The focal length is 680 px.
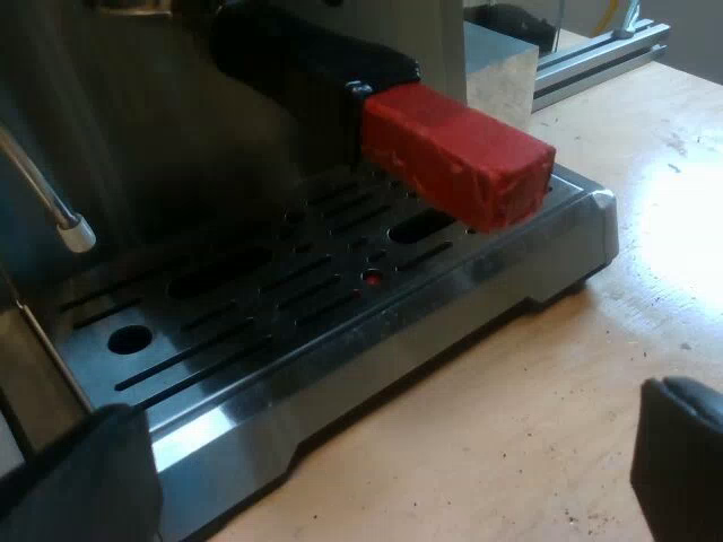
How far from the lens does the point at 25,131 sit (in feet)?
0.948

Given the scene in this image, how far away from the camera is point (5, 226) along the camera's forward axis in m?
0.304

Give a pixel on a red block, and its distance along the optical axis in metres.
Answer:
(458, 158), 0.150 metres

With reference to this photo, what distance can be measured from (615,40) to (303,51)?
1.772 feet

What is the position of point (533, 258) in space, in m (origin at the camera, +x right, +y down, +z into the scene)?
(0.085, -0.016, 0.356)

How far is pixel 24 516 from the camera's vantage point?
0.269ft

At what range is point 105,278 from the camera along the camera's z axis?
332 mm

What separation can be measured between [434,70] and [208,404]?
259 mm

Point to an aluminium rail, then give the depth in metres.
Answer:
[599,51], 0.619 metres

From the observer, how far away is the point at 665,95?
23.31 inches

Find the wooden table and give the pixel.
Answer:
(542, 407)

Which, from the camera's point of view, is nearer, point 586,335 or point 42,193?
point 42,193

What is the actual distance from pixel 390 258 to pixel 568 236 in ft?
0.332

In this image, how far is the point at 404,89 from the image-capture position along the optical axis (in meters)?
0.173

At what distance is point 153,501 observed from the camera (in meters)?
0.119

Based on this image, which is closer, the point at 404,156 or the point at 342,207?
the point at 404,156

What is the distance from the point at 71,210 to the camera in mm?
308

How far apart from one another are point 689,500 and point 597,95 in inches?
21.66

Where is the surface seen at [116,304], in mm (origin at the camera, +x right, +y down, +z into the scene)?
(-117, 7, 318)

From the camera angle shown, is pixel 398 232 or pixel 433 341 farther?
pixel 398 232
